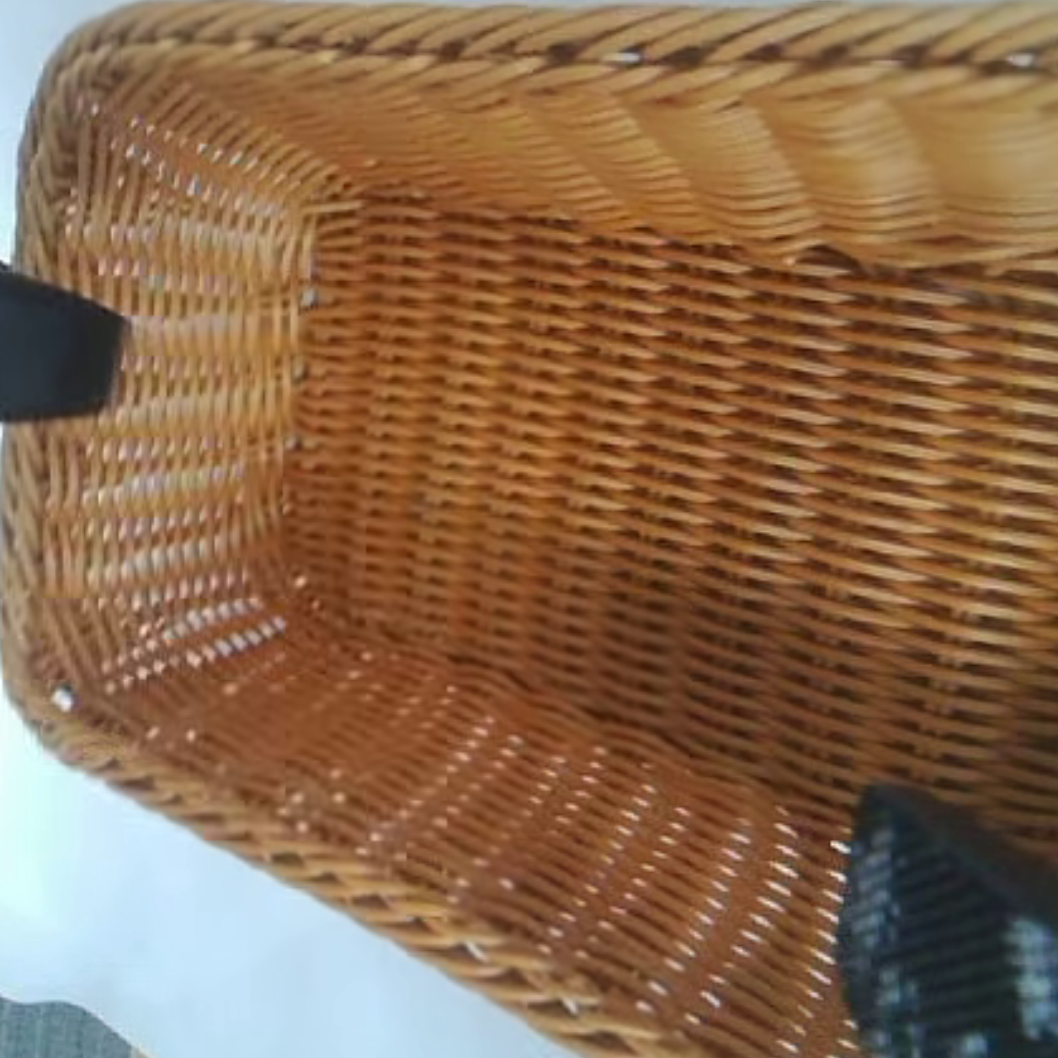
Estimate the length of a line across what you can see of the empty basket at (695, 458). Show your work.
Actual size: about 19.1 cm
Edge pixels: (584, 8), (584, 1056)
Apparent size = 1056 - 8 = 1048 px
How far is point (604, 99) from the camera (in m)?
0.233
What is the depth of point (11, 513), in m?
0.338
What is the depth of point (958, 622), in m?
0.271
